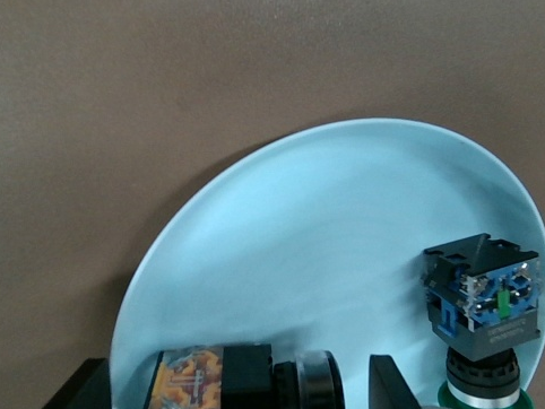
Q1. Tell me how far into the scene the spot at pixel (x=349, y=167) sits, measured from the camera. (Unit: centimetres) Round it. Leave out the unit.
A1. 17

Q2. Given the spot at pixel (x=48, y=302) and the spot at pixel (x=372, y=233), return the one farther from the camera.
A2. spot at pixel (x=372, y=233)

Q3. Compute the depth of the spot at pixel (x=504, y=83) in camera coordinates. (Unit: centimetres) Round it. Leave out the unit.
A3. 18

